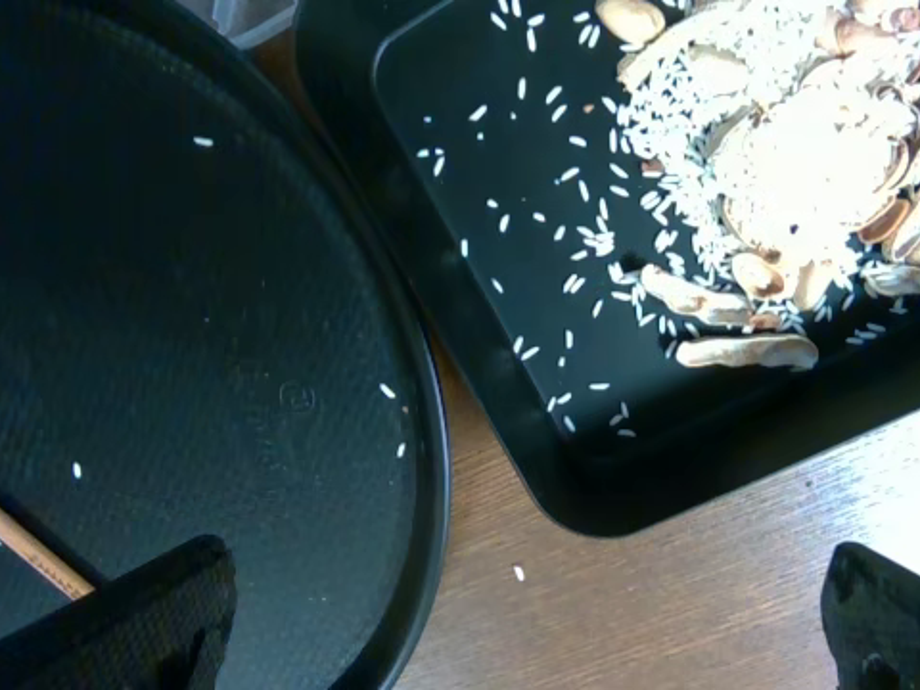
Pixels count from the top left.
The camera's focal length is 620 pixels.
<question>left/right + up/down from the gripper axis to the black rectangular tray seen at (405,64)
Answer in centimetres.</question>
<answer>Move 4.1 cm left and 7.0 cm up.</answer>
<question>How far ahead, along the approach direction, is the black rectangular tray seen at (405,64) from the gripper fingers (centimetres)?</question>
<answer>That'd be 15.4 cm.</answer>
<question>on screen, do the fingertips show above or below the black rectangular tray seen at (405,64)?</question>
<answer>In the picture, the fingertips are below the black rectangular tray seen at (405,64).</answer>
